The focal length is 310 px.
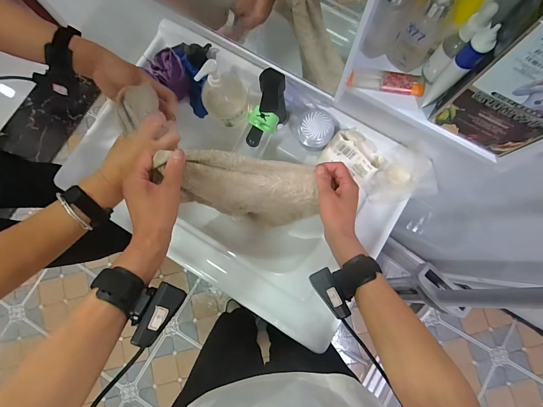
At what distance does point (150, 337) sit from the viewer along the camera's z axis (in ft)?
1.093

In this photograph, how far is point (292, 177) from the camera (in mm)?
483

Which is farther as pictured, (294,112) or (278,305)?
(294,112)

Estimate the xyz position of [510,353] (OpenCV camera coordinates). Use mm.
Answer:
(970, 611, 1254)

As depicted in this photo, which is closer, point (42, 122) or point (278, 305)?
point (278, 305)

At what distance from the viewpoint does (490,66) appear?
0.241 meters

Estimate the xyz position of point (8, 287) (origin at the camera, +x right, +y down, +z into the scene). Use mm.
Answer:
(-321, 102, 378)

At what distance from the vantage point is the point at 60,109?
4.689 ft

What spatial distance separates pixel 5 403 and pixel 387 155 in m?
0.601

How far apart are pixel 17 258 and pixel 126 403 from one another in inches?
47.73

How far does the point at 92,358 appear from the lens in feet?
0.971

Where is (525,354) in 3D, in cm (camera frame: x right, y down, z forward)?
(103.8, 61.8, 126.1)

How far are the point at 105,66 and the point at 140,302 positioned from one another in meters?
0.375

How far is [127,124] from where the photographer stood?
0.449 m

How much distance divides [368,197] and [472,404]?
36.3 cm

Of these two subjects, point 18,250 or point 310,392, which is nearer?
point 18,250

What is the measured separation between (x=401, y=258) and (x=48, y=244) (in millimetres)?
1172

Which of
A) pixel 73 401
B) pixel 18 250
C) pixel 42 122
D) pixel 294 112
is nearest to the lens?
pixel 73 401

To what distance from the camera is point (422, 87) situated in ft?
1.127

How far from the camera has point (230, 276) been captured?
22.75 inches

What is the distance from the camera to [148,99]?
45.2cm

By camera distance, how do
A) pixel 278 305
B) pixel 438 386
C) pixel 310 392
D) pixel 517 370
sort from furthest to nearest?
pixel 517 370 → pixel 278 305 → pixel 310 392 → pixel 438 386

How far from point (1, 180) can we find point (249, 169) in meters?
0.777
